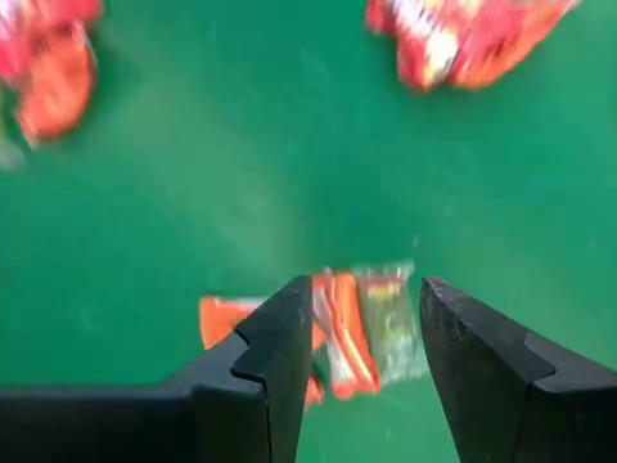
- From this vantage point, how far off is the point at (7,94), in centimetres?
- It's 27.9 centimetres away.
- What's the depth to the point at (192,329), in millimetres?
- 282 millimetres or so.
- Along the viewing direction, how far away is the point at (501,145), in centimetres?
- 25.0 centimetres or so.
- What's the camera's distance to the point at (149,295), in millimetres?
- Estimated at 284 millimetres.
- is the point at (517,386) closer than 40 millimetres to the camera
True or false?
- false
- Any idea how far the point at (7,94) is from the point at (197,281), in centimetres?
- ~16.9 centimetres
